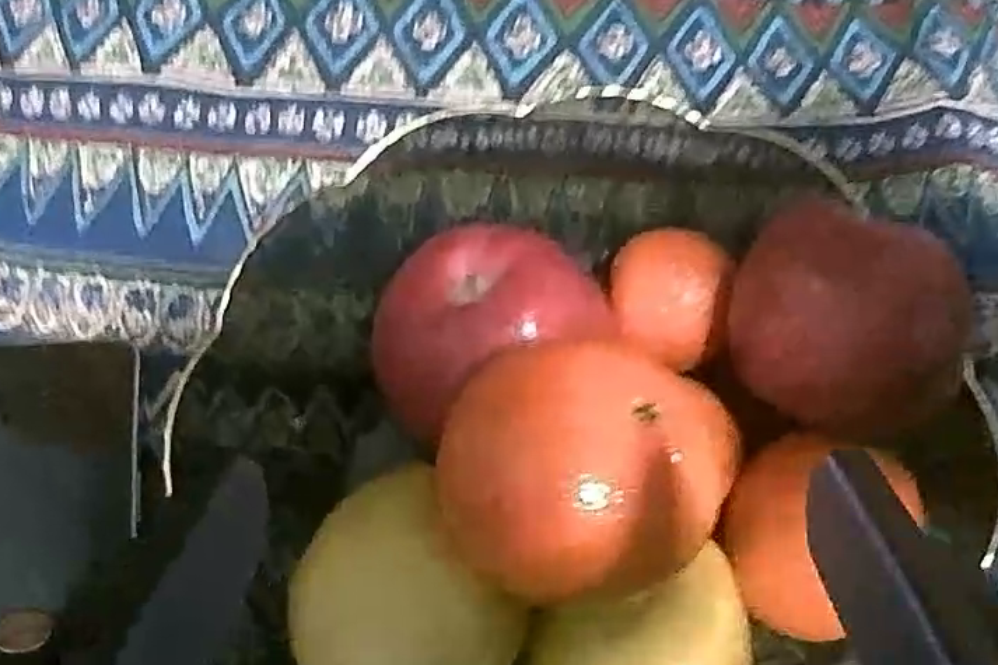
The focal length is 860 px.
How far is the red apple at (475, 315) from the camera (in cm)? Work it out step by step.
Physical size: about 6.7 cm
Edges: (375, 375), (573, 258)
Size in the image = sqrt((573 - 375)^2 + (375 - 258)^2) = 230 px
Distance = focal length * physical size / size in the image = 860 * 6.7 / 230 = 25.1 cm
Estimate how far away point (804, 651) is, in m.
0.247
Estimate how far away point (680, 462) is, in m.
0.181
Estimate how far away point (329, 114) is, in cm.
32.0
